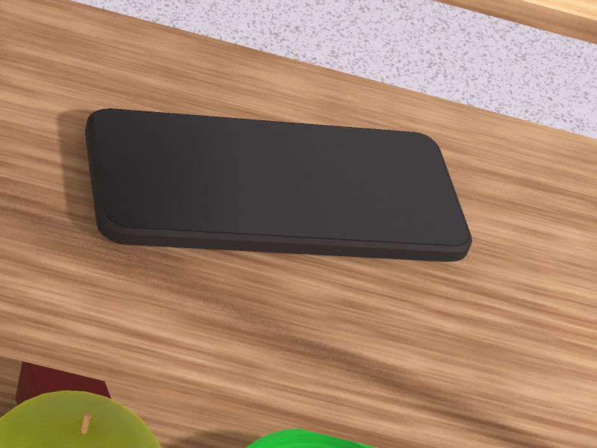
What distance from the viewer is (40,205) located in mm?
578

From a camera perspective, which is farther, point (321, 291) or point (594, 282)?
point (594, 282)

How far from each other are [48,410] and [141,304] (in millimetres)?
109

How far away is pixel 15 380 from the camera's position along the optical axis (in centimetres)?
74.4

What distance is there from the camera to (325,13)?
7.124ft

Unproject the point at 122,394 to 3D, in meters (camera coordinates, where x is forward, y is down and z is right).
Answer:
(0.753, 0.079, -0.082)

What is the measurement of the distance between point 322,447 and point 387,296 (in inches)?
6.38

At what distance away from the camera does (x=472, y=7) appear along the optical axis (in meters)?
0.427

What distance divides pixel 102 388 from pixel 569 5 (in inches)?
13.71

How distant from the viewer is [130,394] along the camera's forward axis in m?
0.754

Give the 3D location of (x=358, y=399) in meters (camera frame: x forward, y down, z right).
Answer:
(0.546, 0.059, 0.020)

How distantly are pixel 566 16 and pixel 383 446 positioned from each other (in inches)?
6.99

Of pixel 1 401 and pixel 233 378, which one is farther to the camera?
pixel 1 401

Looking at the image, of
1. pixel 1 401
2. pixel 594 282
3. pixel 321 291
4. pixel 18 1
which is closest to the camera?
pixel 321 291

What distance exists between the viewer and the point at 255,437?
0.754 meters

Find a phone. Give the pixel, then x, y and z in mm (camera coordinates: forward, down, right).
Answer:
(272,187), at (604, -14, -10)

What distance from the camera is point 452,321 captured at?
23.07 inches

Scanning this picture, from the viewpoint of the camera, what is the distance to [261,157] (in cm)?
61.5
